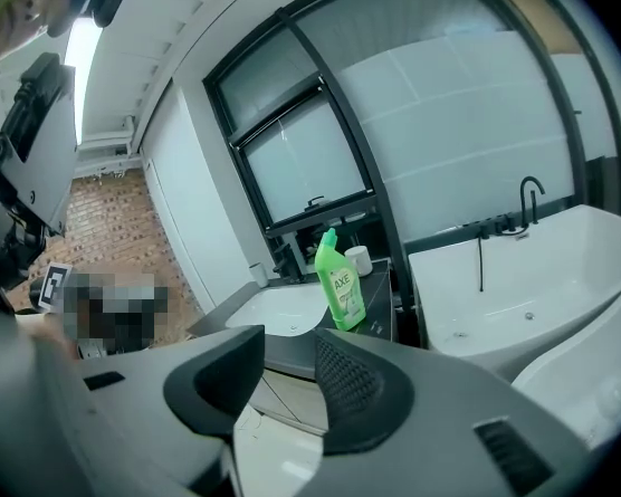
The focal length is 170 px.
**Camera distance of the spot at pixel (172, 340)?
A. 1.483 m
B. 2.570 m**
A

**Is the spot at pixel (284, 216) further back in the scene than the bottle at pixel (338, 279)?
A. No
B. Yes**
B

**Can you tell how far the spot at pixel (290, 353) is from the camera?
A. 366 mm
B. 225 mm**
A

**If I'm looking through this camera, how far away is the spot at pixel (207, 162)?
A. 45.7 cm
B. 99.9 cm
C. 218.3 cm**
B

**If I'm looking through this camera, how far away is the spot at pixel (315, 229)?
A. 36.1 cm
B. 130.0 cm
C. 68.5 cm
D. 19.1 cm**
B

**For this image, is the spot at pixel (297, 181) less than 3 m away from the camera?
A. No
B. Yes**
B

